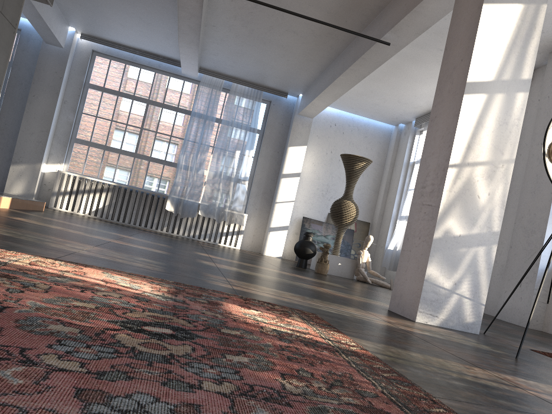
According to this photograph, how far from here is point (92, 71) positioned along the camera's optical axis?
40.4ft

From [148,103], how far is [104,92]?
39.1 inches

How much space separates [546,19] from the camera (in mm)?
6691

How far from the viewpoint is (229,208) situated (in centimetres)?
1212

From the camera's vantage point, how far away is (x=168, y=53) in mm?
11994

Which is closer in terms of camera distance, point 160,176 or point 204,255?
point 204,255

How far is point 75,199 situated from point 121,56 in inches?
137

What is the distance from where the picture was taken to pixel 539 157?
721cm

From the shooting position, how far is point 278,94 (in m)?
12.8

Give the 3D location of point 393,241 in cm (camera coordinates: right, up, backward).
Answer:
(267, -78, -1175)

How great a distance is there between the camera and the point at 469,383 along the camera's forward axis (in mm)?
2040

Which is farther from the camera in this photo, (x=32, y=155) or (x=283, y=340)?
(x=32, y=155)

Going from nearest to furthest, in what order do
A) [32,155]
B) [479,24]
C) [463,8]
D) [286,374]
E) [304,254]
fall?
[286,374], [479,24], [463,8], [304,254], [32,155]

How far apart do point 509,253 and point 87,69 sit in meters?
9.90

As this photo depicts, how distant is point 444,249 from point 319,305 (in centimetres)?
120

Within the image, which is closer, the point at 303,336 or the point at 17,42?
the point at 303,336

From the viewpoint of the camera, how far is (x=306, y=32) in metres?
9.00

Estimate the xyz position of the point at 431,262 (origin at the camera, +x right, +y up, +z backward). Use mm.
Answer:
(1267, -451, -4180)

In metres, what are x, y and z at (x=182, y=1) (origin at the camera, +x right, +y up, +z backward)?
(-1.36, 2.99, -7.77)

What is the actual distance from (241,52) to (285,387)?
1010 centimetres

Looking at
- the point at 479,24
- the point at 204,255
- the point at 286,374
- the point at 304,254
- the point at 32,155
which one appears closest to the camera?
the point at 286,374

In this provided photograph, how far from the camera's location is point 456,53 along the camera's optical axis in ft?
15.1

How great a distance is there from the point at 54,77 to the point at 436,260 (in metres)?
10.4
